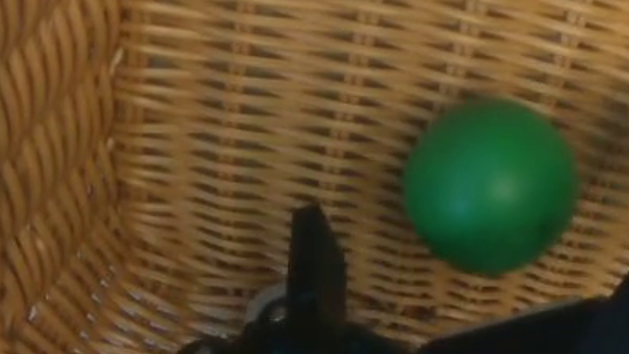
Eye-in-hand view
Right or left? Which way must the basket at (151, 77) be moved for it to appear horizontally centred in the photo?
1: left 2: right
2
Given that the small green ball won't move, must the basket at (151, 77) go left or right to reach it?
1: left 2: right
2
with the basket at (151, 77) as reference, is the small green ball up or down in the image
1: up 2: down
2
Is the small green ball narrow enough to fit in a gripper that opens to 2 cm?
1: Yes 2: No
2
